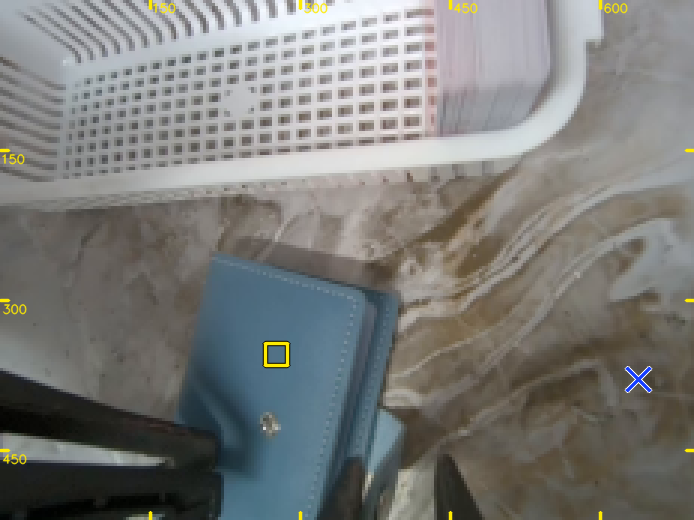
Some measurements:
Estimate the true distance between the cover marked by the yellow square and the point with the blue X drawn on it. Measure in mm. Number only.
123
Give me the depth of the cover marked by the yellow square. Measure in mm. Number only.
134
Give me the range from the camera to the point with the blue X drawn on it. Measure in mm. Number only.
100
